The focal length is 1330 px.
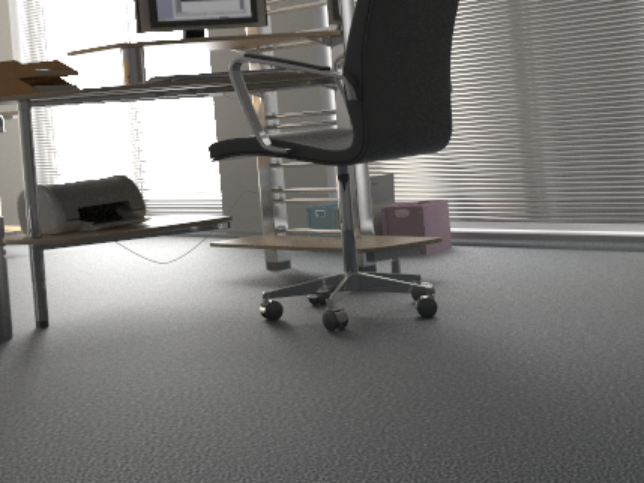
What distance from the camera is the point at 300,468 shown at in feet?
7.65

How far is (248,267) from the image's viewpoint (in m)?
5.39

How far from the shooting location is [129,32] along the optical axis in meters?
7.54

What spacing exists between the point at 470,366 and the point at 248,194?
364 centimetres

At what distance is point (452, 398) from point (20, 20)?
20.0 feet

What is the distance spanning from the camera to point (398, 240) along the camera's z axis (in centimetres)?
466

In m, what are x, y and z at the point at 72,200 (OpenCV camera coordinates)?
(-0.80, -0.13, 4.23)

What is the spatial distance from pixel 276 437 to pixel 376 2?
4.74ft

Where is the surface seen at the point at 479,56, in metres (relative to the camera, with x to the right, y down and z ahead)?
(0.65, -0.77, 5.55)

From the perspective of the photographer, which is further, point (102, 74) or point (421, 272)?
point (102, 74)

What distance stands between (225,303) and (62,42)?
3942mm

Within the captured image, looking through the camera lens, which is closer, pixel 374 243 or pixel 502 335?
pixel 502 335

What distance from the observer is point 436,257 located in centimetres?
529

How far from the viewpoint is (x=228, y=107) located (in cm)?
668

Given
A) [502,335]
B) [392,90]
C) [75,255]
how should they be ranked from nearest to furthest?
1. [502,335]
2. [392,90]
3. [75,255]

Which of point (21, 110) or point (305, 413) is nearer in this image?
point (305, 413)

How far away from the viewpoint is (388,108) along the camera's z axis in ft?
12.2

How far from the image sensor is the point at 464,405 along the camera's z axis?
2731mm

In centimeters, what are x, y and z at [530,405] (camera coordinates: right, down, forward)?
(40, 32, 270)

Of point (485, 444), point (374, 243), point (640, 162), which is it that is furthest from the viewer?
point (640, 162)

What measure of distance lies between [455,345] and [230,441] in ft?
3.23

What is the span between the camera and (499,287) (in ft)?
14.3

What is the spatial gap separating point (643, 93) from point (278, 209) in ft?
4.66
